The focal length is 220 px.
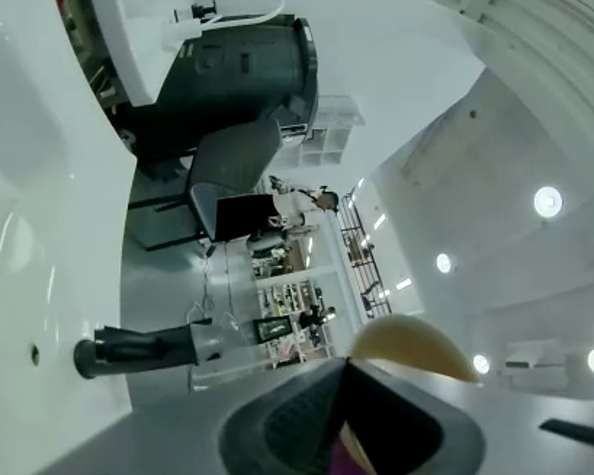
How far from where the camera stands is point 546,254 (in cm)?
222.2

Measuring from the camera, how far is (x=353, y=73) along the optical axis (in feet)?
5.796

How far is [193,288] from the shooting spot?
168.3 cm

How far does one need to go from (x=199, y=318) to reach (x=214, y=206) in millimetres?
961

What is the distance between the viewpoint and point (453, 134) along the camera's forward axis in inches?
154.83

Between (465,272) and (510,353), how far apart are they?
2096 mm

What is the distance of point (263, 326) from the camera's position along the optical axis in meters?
3.655

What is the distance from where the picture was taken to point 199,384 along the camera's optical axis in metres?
1.238

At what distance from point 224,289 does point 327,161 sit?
2081 millimetres

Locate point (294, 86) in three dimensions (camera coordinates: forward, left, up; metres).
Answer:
(0.876, 0.036, 0.669)

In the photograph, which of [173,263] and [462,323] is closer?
[173,263]

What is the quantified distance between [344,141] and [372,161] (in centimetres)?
90.2

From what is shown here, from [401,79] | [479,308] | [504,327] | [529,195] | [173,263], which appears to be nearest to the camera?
[173,263]

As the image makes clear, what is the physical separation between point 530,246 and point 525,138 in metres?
2.007

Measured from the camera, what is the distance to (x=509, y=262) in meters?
2.967

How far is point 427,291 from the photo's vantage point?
508.0cm

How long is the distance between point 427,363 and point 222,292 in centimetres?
252.6

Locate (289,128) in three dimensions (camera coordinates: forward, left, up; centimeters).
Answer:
(112.0, 5.3, 58.3)

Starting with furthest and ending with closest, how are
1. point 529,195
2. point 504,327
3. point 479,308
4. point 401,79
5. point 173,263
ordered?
point 479,308, point 504,327, point 529,195, point 401,79, point 173,263

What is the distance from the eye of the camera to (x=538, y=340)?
88.36 inches

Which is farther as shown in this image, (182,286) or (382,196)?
(382,196)

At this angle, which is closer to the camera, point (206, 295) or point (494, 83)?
point (206, 295)

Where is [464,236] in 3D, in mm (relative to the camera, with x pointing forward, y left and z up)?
(4008, -3737, 75)
